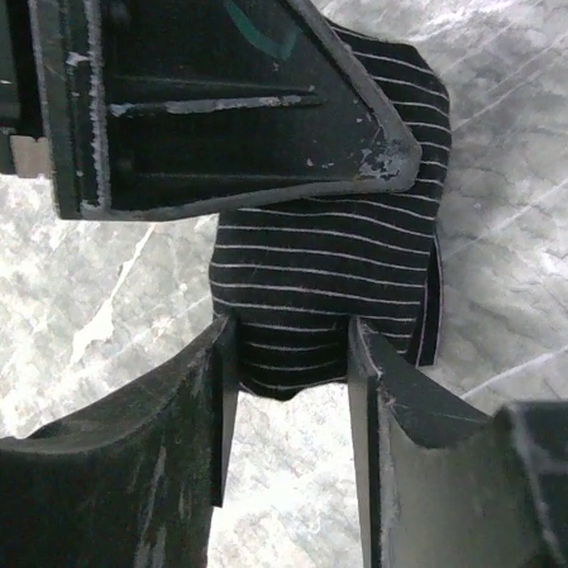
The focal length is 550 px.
Q1. How far across, left or right, is the striped underwear from the jaws? Tell me briefly.
A1. Close to 0.007 m right.

Q2. How much more forward travel do the fingers need to be level with the striped underwear? Tell me briefly.
A2. 0.012 m.

